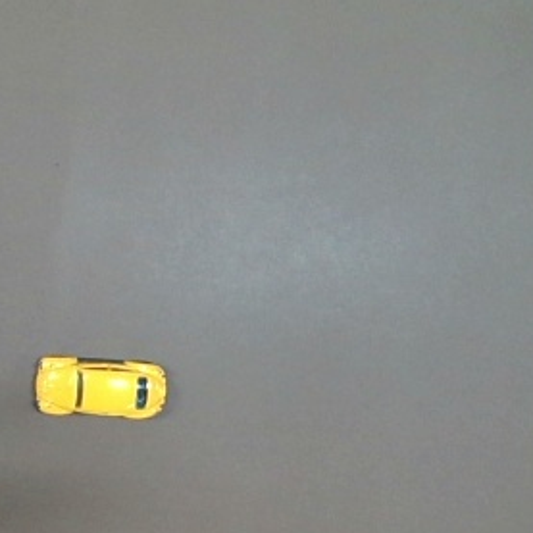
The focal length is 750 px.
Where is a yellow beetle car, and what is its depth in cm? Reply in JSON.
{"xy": [126, 389], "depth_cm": 58.4}
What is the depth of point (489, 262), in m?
0.62
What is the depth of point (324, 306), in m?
0.62
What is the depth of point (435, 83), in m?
0.61
